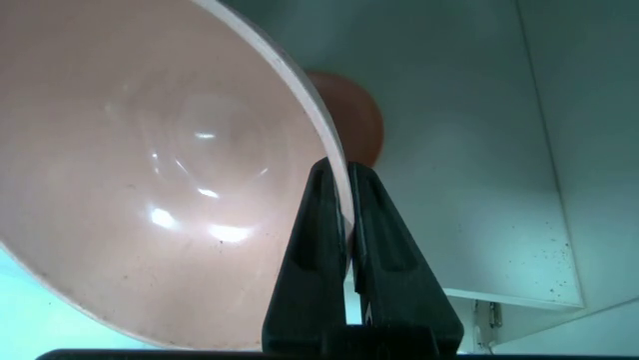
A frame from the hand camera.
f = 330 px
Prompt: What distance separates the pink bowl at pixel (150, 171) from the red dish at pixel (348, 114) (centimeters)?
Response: About 20.3 centimeters.

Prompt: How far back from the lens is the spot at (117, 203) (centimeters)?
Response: About 16.6 centimeters.

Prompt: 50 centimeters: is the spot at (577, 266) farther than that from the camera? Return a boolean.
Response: False

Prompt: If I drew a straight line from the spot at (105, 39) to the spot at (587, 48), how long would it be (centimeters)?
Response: About 30.1 centimeters.

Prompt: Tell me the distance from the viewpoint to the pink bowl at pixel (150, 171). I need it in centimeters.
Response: About 17.0 centimeters.

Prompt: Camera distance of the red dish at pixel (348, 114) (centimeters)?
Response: About 32.5 centimeters.

